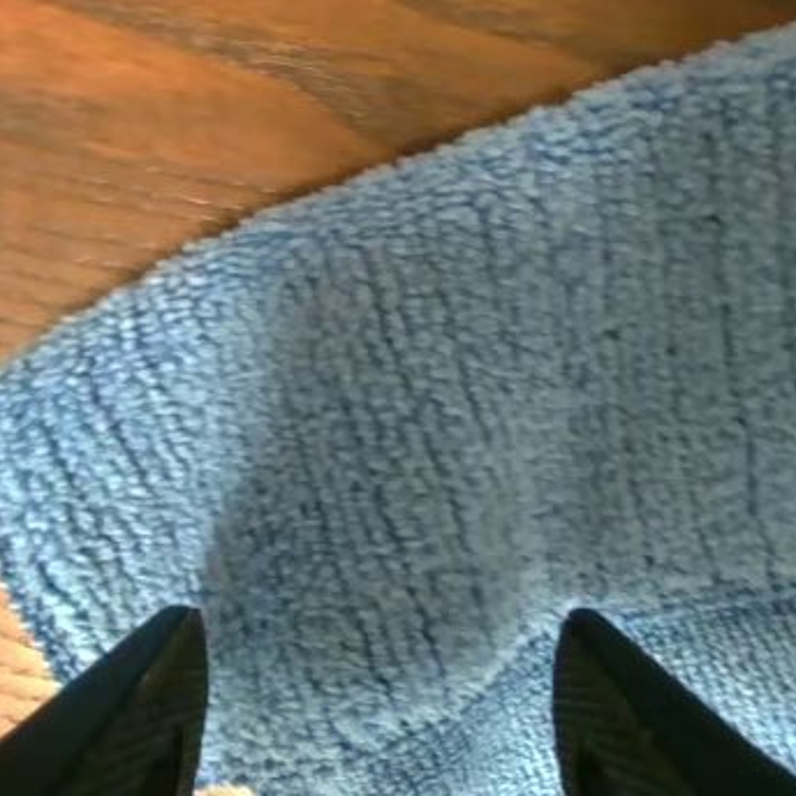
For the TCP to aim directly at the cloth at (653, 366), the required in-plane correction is 0.038 m right and 0.030 m up.
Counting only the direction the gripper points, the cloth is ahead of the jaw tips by 0.020 m.
